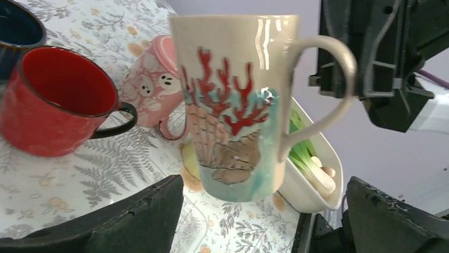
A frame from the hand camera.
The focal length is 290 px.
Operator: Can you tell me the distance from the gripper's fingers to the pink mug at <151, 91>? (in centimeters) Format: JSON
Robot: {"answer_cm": 30.8}
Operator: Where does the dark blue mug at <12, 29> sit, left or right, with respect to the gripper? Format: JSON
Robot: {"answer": "left"}
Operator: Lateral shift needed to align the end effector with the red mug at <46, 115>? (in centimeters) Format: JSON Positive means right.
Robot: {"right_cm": -19.9}
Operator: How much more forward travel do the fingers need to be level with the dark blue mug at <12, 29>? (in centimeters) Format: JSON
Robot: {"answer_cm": 22.2}
